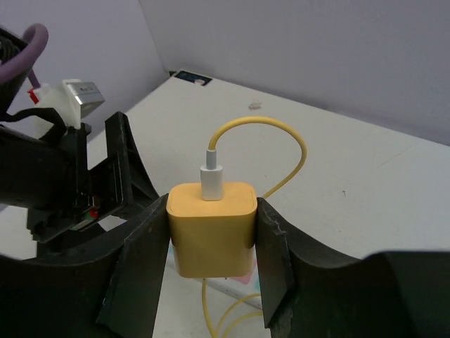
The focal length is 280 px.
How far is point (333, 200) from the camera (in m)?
0.419
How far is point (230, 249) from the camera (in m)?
0.131
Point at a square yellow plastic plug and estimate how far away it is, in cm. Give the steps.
Pixel: (211, 232)
Endpoints: (170, 231), (253, 229)
Apparent size = sqrt((253 - 170)^2 + (231 - 229)^2) = 83 px
Physical size ≈ 3.9 cm
Depth = focal length * physical size / apparent size = 280 * 3.9 / 83 = 13.2 cm
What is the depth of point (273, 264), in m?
0.090
